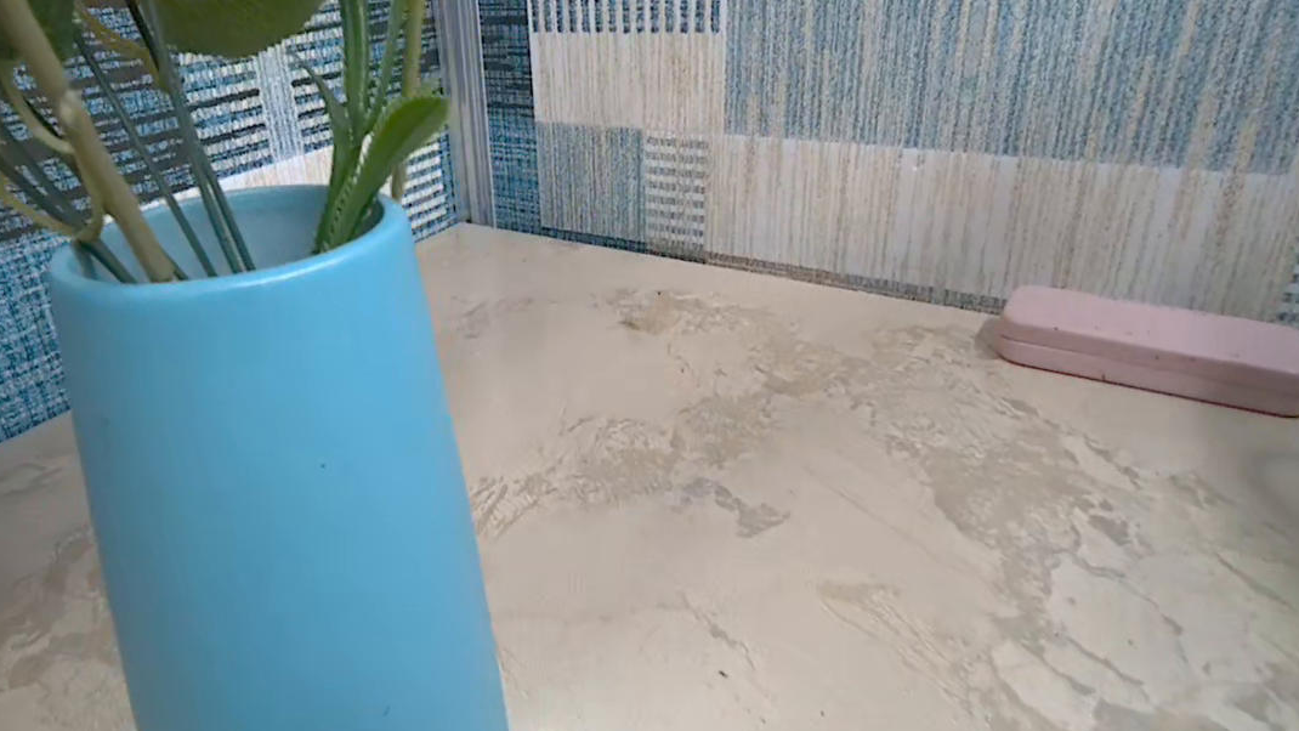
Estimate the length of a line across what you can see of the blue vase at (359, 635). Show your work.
Real size ≈ 8.0 cm
Opposite edges: (127, 683), (489, 609)
Apparent size = √((489 − 127)² + (683 − 609)²) = 369 px
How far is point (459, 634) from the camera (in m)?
0.19
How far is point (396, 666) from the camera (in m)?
0.18
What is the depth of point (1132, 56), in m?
0.57
